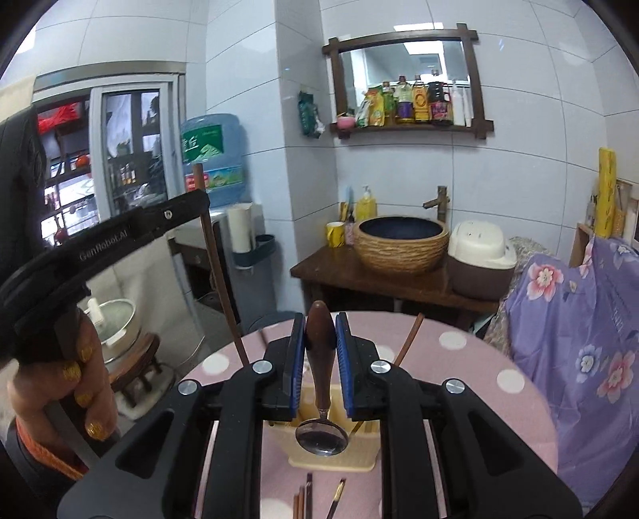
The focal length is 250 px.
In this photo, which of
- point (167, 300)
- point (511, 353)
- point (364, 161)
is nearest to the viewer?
point (511, 353)

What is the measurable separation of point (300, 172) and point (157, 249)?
0.734 meters

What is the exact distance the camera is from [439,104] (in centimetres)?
75.5

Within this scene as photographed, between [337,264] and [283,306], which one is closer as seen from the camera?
[337,264]

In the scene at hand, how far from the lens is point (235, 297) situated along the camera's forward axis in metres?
0.977

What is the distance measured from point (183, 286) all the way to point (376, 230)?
3.133 feet

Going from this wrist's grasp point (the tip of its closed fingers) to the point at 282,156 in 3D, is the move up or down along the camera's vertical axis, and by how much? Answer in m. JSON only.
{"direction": "up", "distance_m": 0.434}

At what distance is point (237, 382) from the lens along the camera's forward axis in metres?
0.066

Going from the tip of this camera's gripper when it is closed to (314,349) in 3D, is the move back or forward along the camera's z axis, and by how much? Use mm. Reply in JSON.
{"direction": "back", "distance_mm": 20}

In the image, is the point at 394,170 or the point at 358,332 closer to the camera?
the point at 358,332

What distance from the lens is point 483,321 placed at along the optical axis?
0.669 meters

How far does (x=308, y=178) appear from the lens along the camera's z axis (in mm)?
1038

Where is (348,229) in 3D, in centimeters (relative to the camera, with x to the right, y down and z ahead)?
(13.3, -13.4, 116.7)

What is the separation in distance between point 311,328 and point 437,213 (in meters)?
1.049

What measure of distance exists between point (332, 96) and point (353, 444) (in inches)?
53.20

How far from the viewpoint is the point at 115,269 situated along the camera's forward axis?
0.760 m

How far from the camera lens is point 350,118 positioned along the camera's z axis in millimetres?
1001

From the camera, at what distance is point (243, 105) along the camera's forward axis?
891 mm

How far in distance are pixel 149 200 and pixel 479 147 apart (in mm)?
1537

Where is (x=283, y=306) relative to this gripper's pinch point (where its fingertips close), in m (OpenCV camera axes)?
(-0.185, 0.209, 1.085)

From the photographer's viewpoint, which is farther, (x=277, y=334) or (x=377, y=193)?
(x=377, y=193)

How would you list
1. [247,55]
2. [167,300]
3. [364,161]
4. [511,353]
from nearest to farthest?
1. [511,353]
2. [247,55]
3. [167,300]
4. [364,161]

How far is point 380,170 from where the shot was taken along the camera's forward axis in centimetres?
111.8

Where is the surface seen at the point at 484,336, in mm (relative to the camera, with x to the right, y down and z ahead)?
(557, 267, 667)

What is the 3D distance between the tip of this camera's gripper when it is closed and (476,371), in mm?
481

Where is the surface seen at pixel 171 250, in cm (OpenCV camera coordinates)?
(-69.9, -3.5, 100.4)

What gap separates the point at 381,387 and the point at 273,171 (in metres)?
0.980
